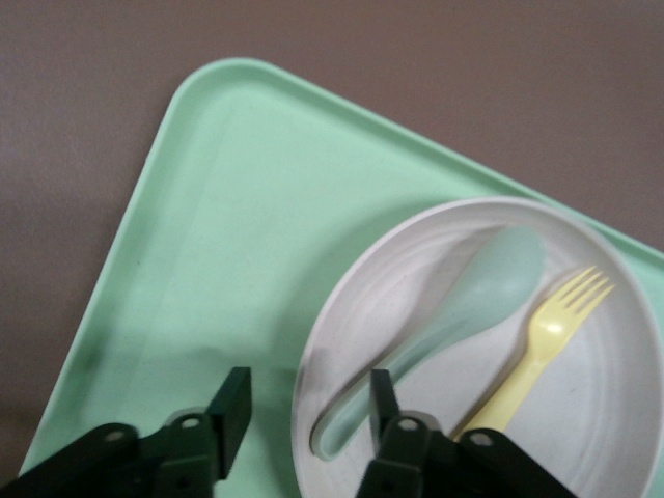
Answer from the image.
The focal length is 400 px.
I'm wondering how far the surface at 574,224 is from the surface at 38,136. Measure in centimeters.
24.5 cm
Depth to the surface at 143,298, please. Measure in centimeters.
17.5 cm
Can you estimate how far the surface at 143,298 is from the surface at 106,350? Measure in centimeters.
2.6 cm
depth from camera for the surface at 351,93
Measure in centimeters.
20.2 cm
Tell me which of the surface at 574,224 and the surface at 38,136 is more distant from the lens.
the surface at 574,224
What's the camera's distance to the surface at 274,367? Measure in centimeters.
18.9 cm
